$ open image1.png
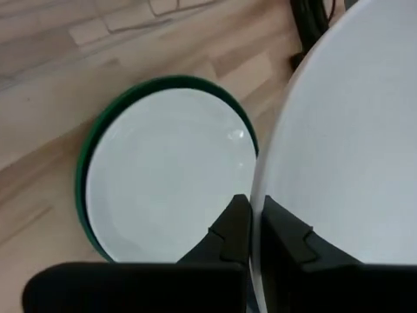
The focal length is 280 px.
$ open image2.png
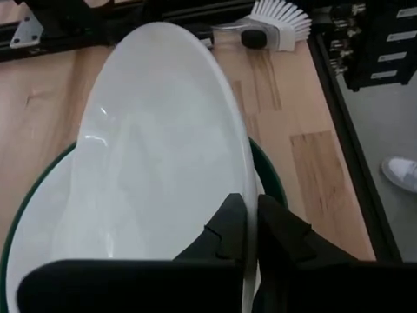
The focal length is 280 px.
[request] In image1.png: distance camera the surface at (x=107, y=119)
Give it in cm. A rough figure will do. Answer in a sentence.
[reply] Along the camera's viewing axis, the surface at (x=107, y=119) is 29 centimetres out.
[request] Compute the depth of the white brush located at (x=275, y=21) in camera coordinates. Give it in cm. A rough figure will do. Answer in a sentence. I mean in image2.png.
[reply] The camera depth at the white brush located at (x=275, y=21) is 37 centimetres.
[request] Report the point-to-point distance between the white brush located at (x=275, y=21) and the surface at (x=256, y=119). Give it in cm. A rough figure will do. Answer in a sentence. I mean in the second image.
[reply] From the white brush located at (x=275, y=21) to the surface at (x=256, y=119) it is 14 centimetres.
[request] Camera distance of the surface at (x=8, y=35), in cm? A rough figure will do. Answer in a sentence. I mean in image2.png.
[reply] The surface at (x=8, y=35) sits 54 centimetres from the camera.
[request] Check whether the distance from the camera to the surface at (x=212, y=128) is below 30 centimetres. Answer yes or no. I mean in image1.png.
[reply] No.
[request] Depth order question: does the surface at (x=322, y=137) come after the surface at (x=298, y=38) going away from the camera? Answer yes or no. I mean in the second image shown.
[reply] No.
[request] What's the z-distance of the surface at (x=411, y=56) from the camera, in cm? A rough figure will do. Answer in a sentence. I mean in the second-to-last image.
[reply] Looking through the camera, the surface at (x=411, y=56) is about 12 centimetres away.
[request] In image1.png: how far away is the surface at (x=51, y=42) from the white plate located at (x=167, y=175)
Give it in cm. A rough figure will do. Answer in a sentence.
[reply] The 3D distance between the white plate located at (x=167, y=175) and the surface at (x=51, y=42) comes to 18 centimetres.
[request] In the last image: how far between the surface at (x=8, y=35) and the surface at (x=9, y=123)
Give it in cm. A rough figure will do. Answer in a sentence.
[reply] Measured point to point, the surface at (x=8, y=35) and the surface at (x=9, y=123) are 22 centimetres apart.
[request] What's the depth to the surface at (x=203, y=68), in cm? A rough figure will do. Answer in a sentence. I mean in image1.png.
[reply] The photo places the surface at (x=203, y=68) at a depth of 41 centimetres.
